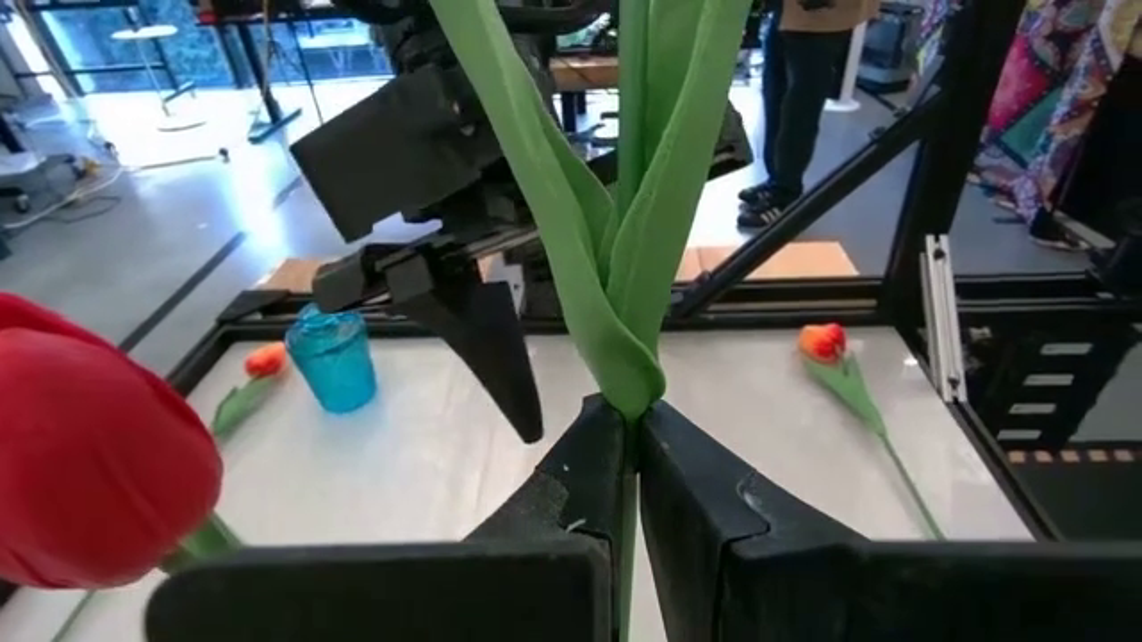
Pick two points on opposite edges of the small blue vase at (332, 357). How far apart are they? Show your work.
Actual size: about 6.5 cm
Endpoints: (295, 364), (370, 351)
Apparent size = sqrt((370 - 295)^2 + (364 - 351)^2) = 76 px
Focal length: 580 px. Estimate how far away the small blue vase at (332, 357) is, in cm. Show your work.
Distance from the camera = focal length * actual size / apparent size = 580 * 6.5 / 76 = 49.6 cm
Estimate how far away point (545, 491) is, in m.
0.069
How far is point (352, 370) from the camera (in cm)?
52.5
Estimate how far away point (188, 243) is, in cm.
281.6
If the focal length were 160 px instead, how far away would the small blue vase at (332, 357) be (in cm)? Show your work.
Distance from the camera = focal length * actual size / apparent size = 160 * 6.5 / 76 = 13.7 cm
